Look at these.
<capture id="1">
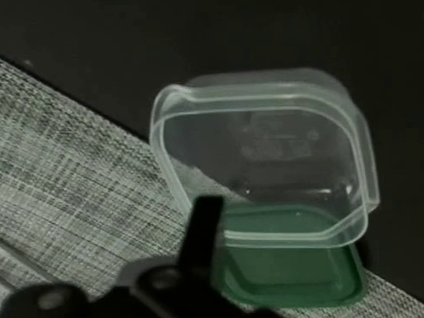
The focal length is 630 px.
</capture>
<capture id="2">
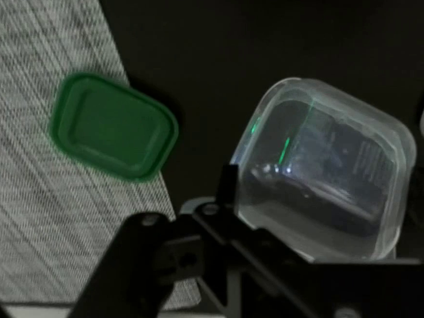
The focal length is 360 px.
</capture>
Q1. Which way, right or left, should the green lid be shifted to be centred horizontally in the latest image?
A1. Right

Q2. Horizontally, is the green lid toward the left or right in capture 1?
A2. Right

